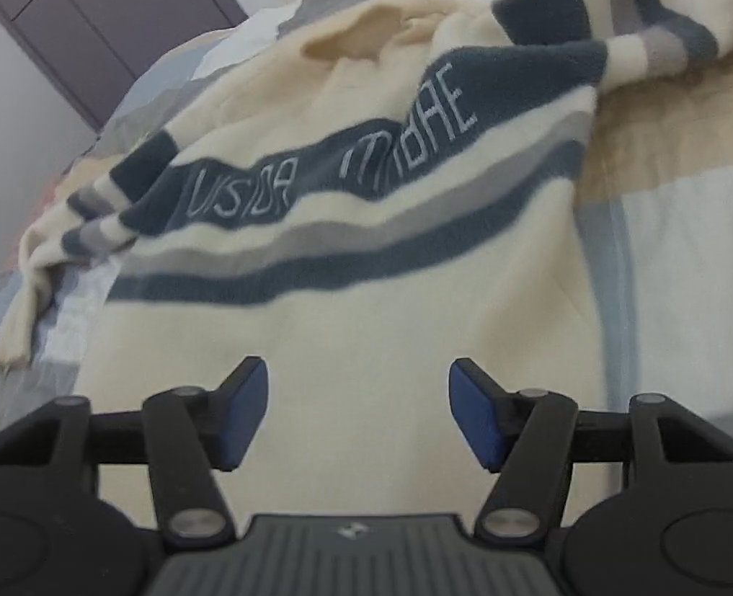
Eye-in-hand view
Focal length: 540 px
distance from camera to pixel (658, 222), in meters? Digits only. 0.28
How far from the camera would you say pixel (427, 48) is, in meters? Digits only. 0.48
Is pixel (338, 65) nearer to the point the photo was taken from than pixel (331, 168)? Nope
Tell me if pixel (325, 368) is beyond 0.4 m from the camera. Nope
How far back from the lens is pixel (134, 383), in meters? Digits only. 0.40
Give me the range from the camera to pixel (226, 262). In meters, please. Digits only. 0.43
